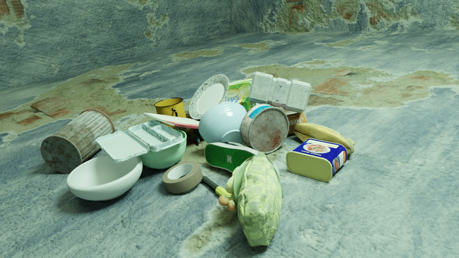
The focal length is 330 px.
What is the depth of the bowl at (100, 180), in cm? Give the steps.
Edge pixels: (67, 177), (139, 177)
Real size ≈ 17.7 cm
Apparent size = 139 - 67 = 72 px
Distance from the camera = focal length · real size / apparent size = 330 · 17.7 / 72 = 81.1 cm
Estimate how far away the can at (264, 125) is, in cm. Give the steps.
Edge pixels: (265, 103), (265, 153)
Real size ≈ 13.6 cm
Apparent size = 153 - 103 = 50 px
Distance from the camera = focal length · real size / apparent size = 330 · 13.6 / 50 = 89.8 cm
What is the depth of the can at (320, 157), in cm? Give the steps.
Edge pixels: (285, 159), (346, 159)
Real size ≈ 14.5 cm
Apparent size = 346 - 285 = 61 px
Distance from the camera = focal length · real size / apparent size = 330 · 14.5 / 61 = 78.4 cm
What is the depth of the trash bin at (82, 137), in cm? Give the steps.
Edge pixels: (46, 163), (109, 117)
Real size ≈ 23.9 cm
Apparent size = √((109 - 46)² + (163 - 117)²) = 78 px
Distance from the camera = focal length · real size / apparent size = 330 · 23.9 / 78 = 101.1 cm
